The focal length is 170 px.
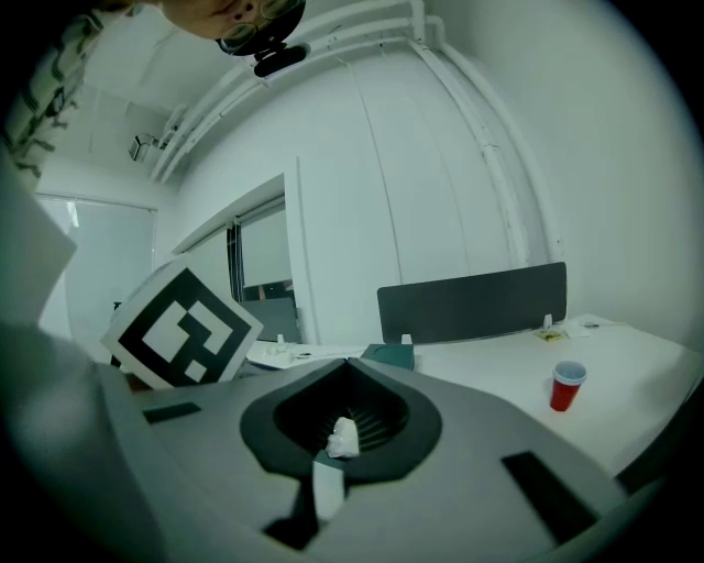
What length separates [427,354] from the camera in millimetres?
535

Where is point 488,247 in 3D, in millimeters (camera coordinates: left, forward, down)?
(-604, 600, -138)

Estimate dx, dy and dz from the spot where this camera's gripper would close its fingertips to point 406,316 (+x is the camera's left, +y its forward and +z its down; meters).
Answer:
(-0.220, 0.509, 0.090)

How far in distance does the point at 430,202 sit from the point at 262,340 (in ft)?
3.90

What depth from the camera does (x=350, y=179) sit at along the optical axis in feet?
2.56

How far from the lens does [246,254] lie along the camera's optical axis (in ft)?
4.20

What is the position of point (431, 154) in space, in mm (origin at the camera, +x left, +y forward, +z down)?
(-390, 647, -607)

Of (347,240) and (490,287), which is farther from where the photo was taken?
(347,240)

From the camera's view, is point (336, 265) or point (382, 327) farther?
point (336, 265)

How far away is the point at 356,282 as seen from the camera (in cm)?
79.2

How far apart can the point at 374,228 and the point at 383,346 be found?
0.52 m

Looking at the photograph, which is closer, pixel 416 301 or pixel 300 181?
pixel 416 301

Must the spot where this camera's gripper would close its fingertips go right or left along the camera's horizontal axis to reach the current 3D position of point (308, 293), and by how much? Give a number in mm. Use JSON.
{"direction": "left", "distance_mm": 220}

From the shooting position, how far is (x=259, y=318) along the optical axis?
893 millimetres

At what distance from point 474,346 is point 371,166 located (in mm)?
920

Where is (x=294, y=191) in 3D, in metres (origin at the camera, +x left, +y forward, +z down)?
(0.332, 0.875, -0.511)

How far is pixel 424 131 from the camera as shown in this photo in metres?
0.65

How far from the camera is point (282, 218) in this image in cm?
114.0

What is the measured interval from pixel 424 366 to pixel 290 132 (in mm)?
1522

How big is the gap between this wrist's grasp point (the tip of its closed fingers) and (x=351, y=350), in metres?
0.64

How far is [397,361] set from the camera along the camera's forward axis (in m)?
0.42

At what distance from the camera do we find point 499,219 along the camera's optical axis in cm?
57.3

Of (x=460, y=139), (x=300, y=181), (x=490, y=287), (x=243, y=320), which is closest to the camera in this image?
(x=243, y=320)

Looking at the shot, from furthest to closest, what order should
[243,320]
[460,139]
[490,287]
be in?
[460,139]
[490,287]
[243,320]

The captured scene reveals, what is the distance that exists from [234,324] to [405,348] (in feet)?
1.67

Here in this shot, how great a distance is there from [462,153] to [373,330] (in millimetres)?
977

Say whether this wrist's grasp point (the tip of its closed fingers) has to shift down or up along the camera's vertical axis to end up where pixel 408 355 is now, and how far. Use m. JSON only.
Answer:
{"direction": "down", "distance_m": 0.166}
